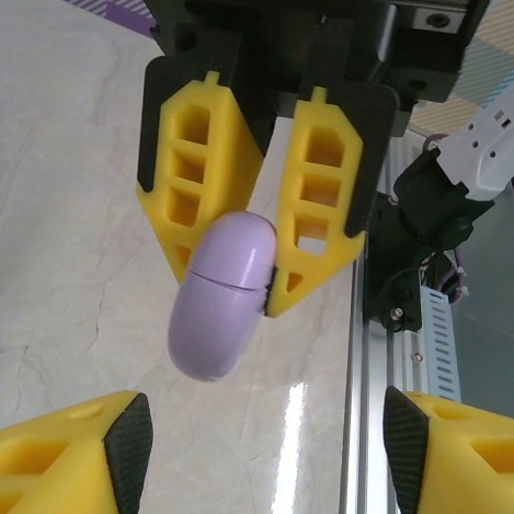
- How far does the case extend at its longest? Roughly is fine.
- 5 cm
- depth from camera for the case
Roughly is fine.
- 10 cm
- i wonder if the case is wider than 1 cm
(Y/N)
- Y
